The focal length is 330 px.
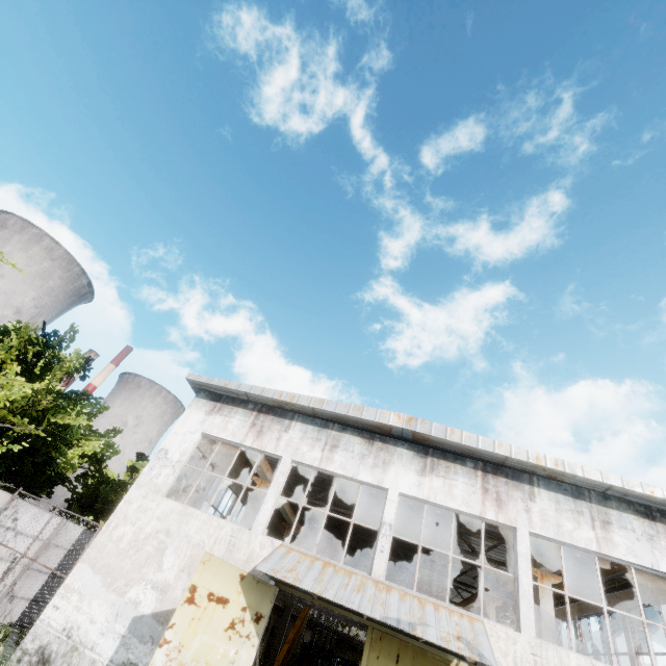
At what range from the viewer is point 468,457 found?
12.4 m

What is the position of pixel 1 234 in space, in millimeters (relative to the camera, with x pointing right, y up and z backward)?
(-65131, 19325, -65438)

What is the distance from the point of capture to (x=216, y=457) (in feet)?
56.3

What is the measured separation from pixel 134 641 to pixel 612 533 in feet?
47.4

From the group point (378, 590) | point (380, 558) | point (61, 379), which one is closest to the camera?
point (378, 590)

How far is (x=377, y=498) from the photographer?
18953 mm

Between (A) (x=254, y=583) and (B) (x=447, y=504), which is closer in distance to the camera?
(A) (x=254, y=583)

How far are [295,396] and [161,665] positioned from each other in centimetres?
833

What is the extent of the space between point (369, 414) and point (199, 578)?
7339 mm

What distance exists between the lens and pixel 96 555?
35.9 feet

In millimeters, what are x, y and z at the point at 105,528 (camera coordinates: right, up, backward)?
(-7852, -6738, -11500)

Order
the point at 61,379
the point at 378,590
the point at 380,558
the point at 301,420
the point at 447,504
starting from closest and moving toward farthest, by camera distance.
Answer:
1. the point at 378,590
2. the point at 380,558
3. the point at 447,504
4. the point at 301,420
5. the point at 61,379

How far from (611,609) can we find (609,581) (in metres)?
6.15

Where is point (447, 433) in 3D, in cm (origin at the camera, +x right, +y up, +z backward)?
(424, -371, -1229)

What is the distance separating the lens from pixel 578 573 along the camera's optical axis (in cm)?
1598

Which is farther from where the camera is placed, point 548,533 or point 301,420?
point 301,420

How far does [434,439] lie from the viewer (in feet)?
40.8

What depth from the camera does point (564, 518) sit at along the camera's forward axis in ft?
35.0

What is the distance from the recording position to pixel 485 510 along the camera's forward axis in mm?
10992

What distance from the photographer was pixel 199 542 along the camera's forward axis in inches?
432

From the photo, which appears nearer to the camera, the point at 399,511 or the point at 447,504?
the point at 447,504

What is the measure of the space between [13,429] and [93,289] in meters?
80.6

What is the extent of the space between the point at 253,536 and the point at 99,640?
15.5ft
